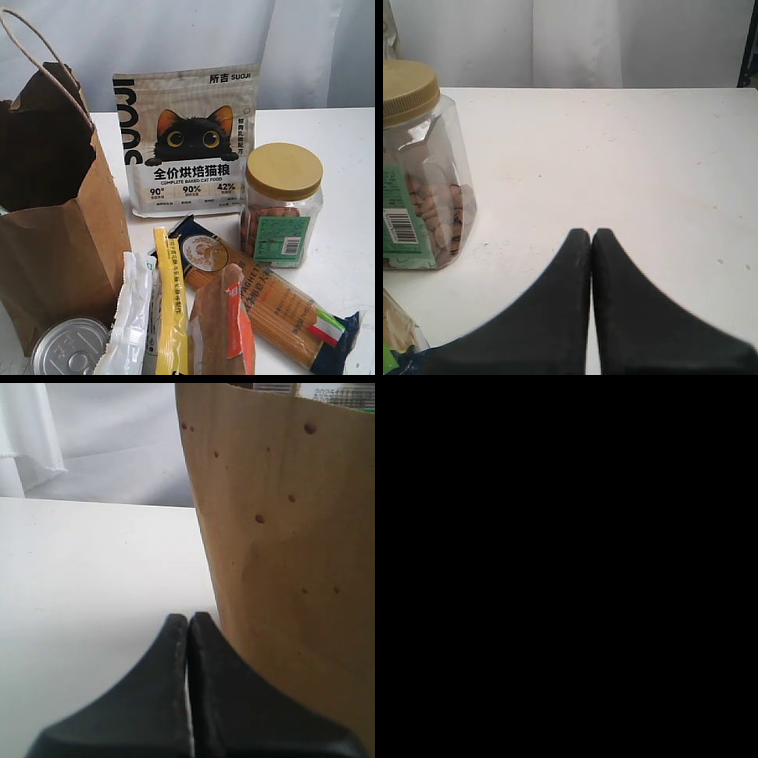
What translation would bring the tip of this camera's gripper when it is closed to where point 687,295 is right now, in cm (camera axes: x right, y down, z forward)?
(9.2, 6.2, 20.2)

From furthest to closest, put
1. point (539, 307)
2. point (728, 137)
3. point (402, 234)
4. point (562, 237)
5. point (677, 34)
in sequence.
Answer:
point (677, 34)
point (728, 137)
point (562, 237)
point (402, 234)
point (539, 307)

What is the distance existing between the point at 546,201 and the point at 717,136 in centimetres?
27.2

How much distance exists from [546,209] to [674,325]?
35.6cm

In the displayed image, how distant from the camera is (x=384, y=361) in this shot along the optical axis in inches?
9.27

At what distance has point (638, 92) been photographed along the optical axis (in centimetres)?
66.4

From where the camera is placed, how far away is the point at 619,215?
407 millimetres

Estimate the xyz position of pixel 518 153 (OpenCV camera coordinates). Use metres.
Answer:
(-0.068, -0.045, 0.510)

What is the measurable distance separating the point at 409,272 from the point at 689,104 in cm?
48.0

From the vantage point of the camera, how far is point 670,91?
66.6 cm

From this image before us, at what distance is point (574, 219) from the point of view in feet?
1.322

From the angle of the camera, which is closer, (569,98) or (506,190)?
(506,190)

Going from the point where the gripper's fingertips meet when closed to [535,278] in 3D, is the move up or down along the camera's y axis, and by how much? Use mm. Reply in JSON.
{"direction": "down", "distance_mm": 51}

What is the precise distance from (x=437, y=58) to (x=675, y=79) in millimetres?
516

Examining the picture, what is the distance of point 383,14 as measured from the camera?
37.3cm

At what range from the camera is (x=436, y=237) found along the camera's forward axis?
0.333 meters

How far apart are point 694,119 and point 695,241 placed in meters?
0.267

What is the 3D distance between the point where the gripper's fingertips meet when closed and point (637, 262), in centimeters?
24.2

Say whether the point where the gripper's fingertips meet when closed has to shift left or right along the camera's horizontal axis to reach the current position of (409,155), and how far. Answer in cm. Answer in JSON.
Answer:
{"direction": "left", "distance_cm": 12.3}

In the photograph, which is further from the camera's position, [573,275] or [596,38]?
[596,38]

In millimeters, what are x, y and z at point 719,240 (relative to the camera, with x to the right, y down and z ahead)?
(145, 51, 373)

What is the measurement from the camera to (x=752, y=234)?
379mm

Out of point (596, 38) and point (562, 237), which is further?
point (596, 38)

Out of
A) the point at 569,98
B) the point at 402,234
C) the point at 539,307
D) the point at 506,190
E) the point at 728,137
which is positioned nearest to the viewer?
the point at 539,307

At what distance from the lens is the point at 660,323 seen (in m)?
0.066

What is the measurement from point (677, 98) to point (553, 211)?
0.347m

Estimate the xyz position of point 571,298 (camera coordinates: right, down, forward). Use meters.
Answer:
(0.000, 0.022, 0.077)
